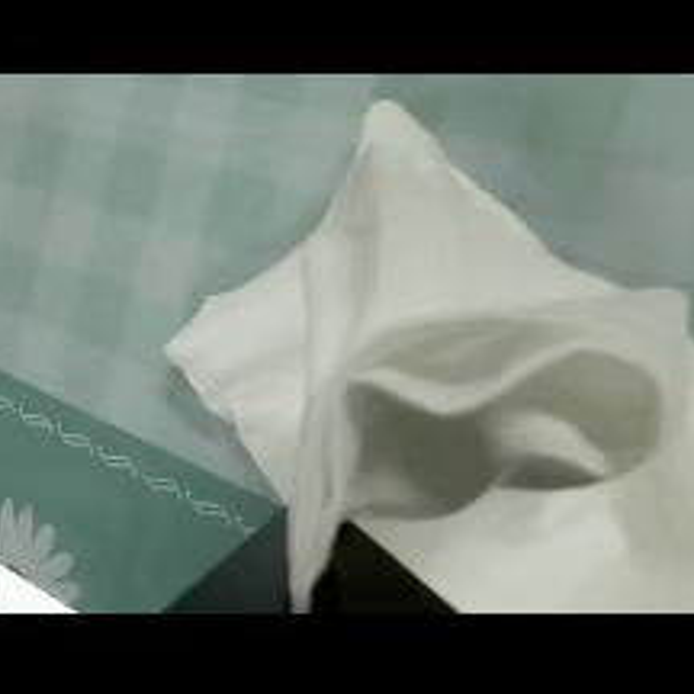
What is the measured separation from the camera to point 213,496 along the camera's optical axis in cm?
39.7

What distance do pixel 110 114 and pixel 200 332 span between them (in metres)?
0.159

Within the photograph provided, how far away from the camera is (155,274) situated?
16.59 inches

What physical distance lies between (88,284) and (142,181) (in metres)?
0.072

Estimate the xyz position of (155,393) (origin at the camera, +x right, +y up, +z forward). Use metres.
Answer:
(-0.110, -0.027, 0.416)

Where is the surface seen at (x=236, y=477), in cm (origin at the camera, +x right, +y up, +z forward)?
(-5.9, -7.0, 39.0)

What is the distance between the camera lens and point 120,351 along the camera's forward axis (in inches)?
16.91

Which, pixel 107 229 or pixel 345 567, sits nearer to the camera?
pixel 345 567

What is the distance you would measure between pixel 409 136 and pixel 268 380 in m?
0.135

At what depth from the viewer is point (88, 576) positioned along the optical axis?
1.418ft

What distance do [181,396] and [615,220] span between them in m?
0.237

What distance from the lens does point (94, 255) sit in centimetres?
44.4

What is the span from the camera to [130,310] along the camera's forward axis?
0.428 meters

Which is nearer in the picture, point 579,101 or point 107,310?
point 579,101

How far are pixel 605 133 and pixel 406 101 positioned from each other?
92mm

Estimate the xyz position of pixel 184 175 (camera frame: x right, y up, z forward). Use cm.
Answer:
(-9.2, 9.7, 41.7)

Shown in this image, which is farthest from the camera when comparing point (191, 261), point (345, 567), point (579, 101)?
point (191, 261)

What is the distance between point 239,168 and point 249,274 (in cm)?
5.9

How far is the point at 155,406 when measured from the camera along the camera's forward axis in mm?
416

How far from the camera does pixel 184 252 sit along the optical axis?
1.355 ft

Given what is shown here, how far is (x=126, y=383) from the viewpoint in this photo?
42.7 centimetres

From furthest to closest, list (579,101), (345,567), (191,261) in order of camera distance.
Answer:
(191,261) > (579,101) > (345,567)

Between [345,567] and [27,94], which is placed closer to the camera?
[345,567]
